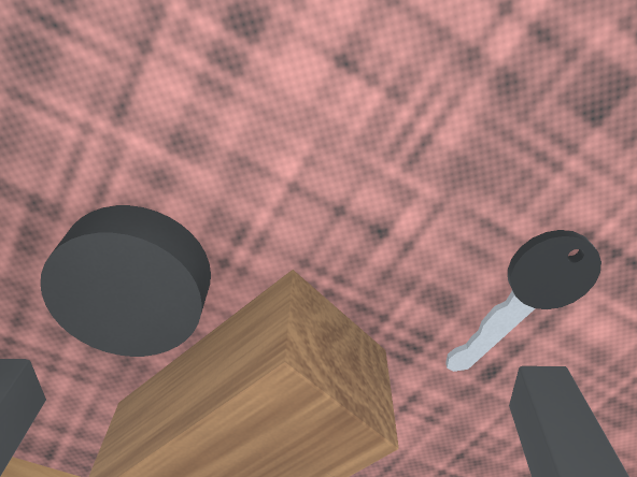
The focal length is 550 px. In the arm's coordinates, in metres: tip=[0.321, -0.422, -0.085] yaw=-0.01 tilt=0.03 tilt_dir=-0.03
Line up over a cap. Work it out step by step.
Cap: at (127, 282)
Spot straight below the gripper: (277, 374)
Gap right in the picture ≈ -0.035 m
Gap up in the picture ≈ 0.008 m
Picture right, in the arm's axes = (cos(yaw), sin(yaw)) = (cos(-0.01), sin(-0.01)) = (1.000, -0.010)
Picture up, in the arm's axes = (-sin(yaw), cos(yaw)) = (0.010, 1.000)
Move = gap right * picture right + gap up * picture up = -0.035 * (1.000, -0.010) + 0.008 * (0.010, 1.000) = (-0.035, 0.008) m
Goal = tip + move = (0.321, -0.422) + (-0.035, 0.008) = (0.286, -0.414) m
Length of the move = sqrt((-0.035)^2 + 0.008^2) = 0.036 m
Lined up to begin with (within 0.02 m)? 0.036 >= 0.02, so no
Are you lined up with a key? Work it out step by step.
Key: at (534, 288)
Spot straight below the gripper: (277, 374)
Gap right in the picture ≈ 0.063 m
Gap up in the picture ≈ -0.002 m
Picture right, in the arm's axes = (cos(yaw), sin(yaw)) = (cos(-0.01), sin(-0.01)) = (1.000, -0.010)
Picture up, in the arm's axes = (-sin(yaw), cos(yaw)) = (0.010, 1.000)
Move = gap right * picture right + gap up * picture up = 0.063 * (1.000, -0.010) + (-0.002) * (0.010, 1.000) = (0.063, -0.003) m
Goal = tip + move = (0.321, -0.422) + (0.063, -0.003) = (0.384, -0.425) m
Length of the move = sqrt(0.063^2 + (-0.003)^2) = 0.063 m
Lined up (within 0.02 m)? 0.063 >= 0.02, so no
